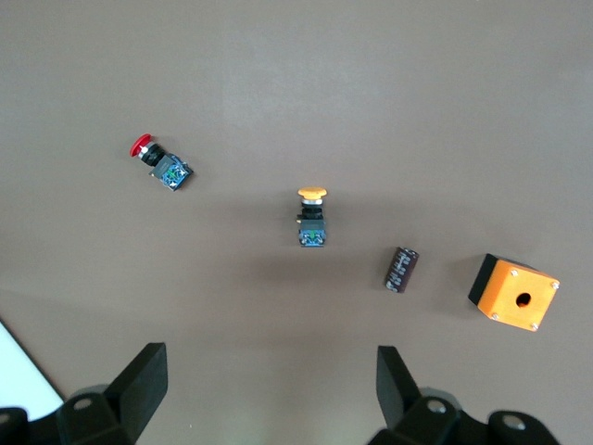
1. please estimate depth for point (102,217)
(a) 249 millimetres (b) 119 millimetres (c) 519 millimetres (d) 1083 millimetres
(c)
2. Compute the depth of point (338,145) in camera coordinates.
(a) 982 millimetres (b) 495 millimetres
(b)
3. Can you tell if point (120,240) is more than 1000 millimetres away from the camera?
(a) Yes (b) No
(b)
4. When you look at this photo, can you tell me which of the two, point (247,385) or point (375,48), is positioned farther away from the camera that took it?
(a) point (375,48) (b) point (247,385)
(b)
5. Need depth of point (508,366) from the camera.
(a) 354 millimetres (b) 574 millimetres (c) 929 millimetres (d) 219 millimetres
(b)
